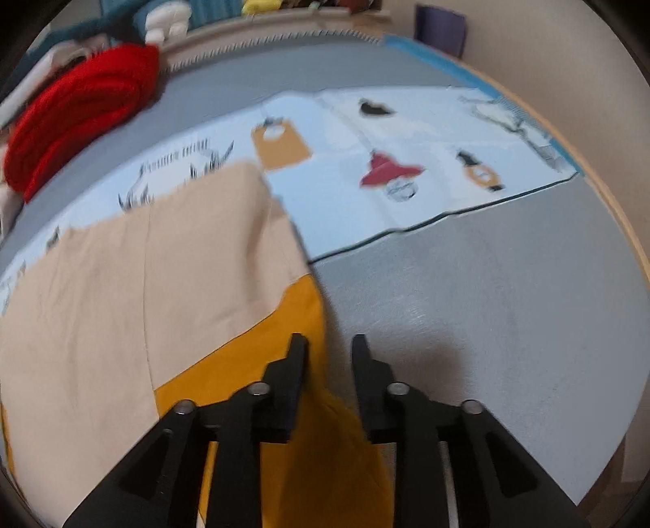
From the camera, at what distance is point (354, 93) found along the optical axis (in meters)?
0.35

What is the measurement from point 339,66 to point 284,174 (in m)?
0.41

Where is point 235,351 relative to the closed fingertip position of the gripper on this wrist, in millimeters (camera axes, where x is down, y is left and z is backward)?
(10, 57, -12)

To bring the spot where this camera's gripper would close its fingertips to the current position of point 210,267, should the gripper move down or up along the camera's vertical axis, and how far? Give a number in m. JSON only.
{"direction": "up", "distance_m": 0.042}

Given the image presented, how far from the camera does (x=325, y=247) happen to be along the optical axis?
8.23 inches

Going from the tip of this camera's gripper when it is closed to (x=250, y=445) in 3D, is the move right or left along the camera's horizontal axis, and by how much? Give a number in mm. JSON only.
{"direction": "left", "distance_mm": 21}

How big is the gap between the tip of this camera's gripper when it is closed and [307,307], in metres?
0.03

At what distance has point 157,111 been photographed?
0.38 metres

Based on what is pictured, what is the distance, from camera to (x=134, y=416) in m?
0.13

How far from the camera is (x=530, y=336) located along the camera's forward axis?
6.56 inches

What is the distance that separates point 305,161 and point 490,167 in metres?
0.25

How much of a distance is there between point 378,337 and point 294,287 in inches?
2.76

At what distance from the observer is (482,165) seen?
0.868 ft

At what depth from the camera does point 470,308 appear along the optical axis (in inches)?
7.15

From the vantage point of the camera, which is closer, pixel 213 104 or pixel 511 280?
pixel 511 280

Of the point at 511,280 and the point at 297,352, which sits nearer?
the point at 297,352

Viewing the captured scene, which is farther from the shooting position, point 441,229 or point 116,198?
point 116,198

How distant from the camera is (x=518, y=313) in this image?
177 mm

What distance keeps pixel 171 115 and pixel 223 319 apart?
471 mm

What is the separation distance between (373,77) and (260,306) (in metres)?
0.50

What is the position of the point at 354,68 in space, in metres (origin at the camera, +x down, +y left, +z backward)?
(-0.460, -0.063, -0.418)

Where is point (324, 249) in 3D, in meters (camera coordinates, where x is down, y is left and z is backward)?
(-0.021, 0.002, -0.208)

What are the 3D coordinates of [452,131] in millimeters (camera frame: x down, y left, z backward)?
(-214, -188, -298)

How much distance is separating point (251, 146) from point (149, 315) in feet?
0.76

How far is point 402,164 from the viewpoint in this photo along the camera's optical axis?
25.7 cm

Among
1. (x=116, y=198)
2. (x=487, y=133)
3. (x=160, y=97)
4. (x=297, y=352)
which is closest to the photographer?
(x=297, y=352)

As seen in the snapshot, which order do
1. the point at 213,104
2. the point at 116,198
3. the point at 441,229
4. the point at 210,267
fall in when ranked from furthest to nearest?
the point at 213,104 > the point at 116,198 > the point at 441,229 > the point at 210,267
